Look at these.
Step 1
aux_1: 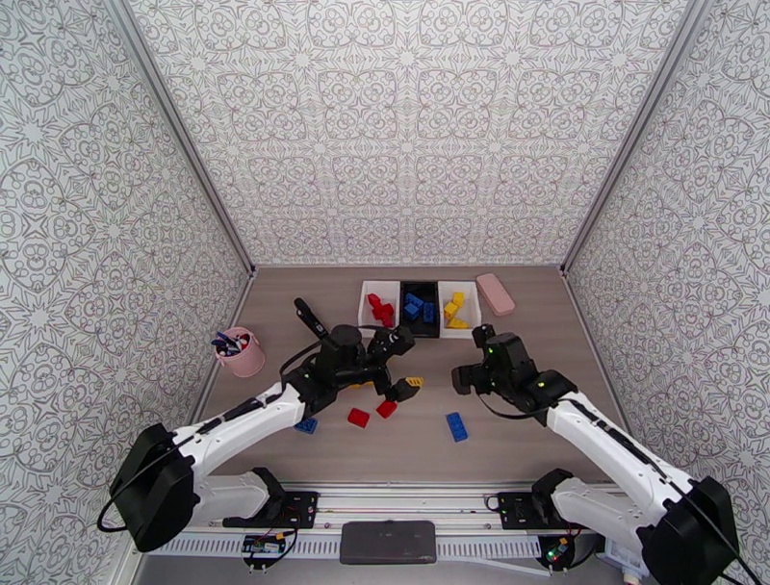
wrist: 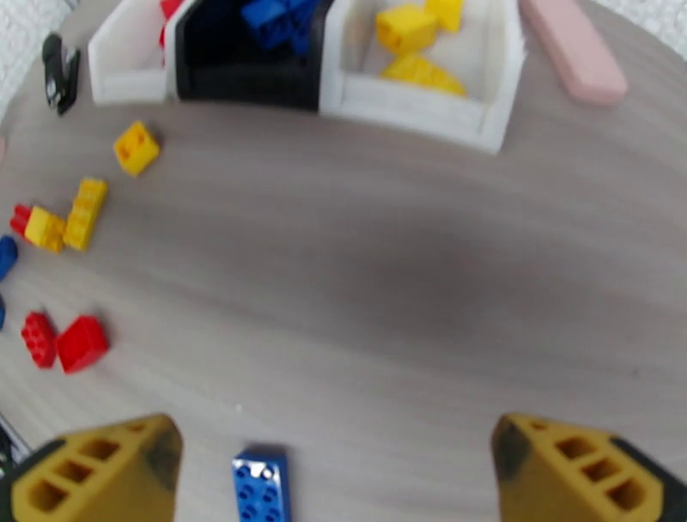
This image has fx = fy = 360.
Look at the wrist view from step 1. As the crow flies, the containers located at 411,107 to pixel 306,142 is 8 cm.
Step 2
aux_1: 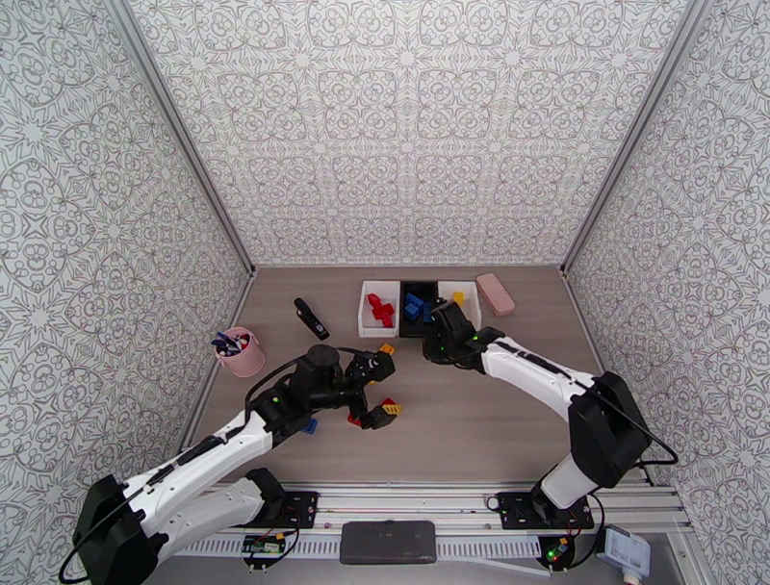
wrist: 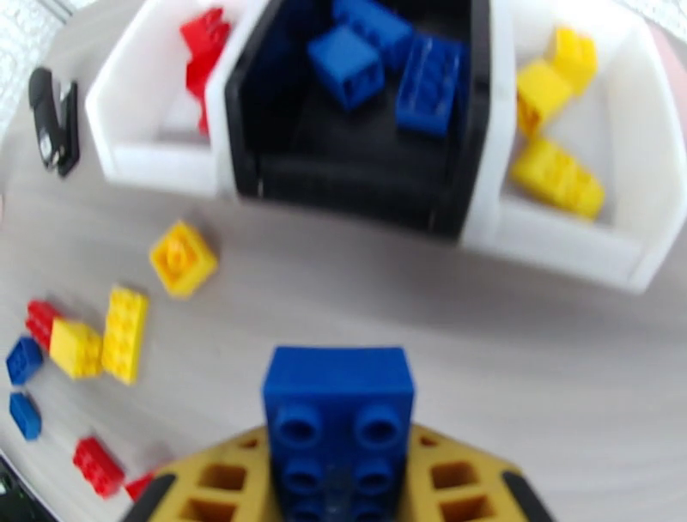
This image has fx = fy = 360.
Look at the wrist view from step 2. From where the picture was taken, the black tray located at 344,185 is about 17 cm away.
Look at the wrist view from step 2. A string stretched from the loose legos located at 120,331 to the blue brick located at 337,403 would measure 22 cm.
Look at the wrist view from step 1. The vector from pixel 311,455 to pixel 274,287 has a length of 11 cm.
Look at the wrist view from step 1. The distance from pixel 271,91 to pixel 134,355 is 22 cm.
